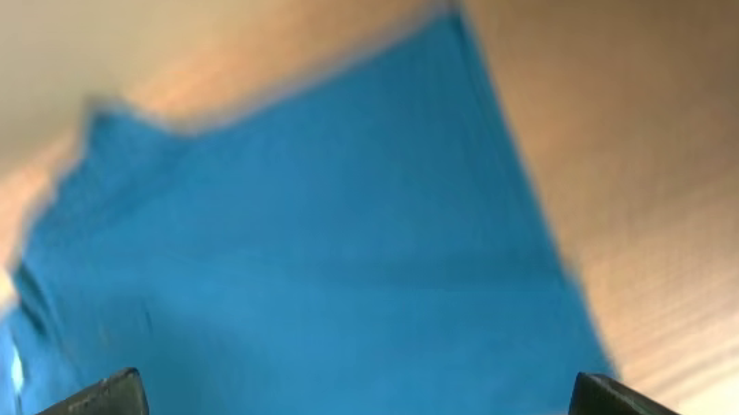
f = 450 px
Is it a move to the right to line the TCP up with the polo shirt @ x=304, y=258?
no
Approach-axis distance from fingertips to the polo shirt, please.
about 15.7 in
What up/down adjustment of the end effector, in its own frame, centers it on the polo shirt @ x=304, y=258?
7.2 in down
